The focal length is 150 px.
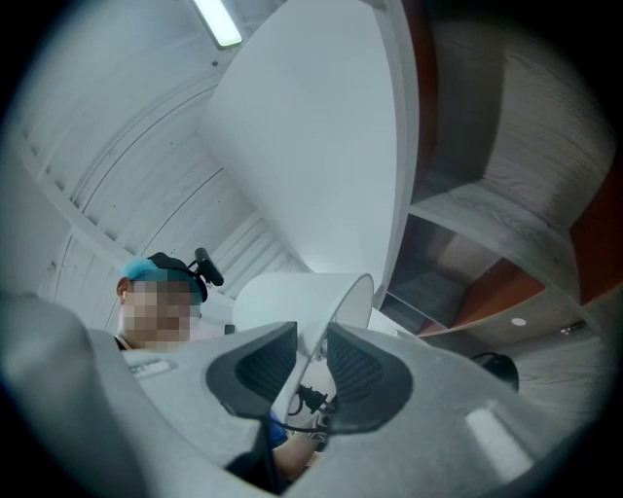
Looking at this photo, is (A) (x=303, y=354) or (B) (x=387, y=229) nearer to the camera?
(A) (x=303, y=354)

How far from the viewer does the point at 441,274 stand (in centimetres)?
34.8

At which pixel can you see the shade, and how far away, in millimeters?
(321, 147), 349 millimeters

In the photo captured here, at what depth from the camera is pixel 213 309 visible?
1.695 meters

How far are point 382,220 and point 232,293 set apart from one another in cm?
223.0

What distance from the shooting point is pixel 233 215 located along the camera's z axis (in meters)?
1.565

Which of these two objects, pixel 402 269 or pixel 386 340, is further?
pixel 402 269

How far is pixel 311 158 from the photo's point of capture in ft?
1.342

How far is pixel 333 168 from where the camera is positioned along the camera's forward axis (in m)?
0.388

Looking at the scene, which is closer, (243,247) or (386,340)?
(386,340)

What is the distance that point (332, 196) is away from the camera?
0.500 metres

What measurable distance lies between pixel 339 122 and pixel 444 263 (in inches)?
17.11

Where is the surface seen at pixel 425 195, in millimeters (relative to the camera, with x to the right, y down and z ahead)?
(149, -70, 159)

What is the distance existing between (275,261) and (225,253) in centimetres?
86.4

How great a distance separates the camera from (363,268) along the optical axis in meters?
0.785

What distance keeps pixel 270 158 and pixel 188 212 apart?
4.143ft

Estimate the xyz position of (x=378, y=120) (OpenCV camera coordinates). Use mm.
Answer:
(120, -234, 205)

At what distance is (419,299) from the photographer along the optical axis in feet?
1.134
